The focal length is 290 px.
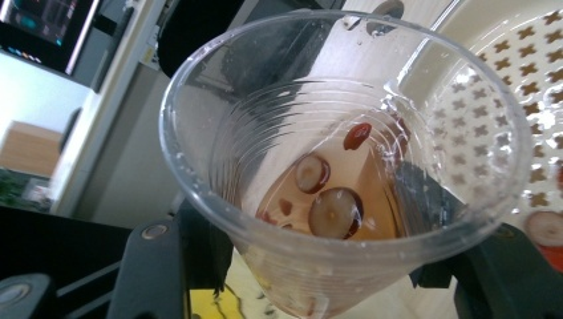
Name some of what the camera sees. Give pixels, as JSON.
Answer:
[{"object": "clear plastic cup", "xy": [279, 120]}]

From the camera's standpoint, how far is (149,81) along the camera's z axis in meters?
1.287

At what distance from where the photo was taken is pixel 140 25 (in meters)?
1.188

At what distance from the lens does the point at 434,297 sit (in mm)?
238

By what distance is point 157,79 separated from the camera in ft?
4.260

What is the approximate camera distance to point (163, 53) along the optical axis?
75.4 cm
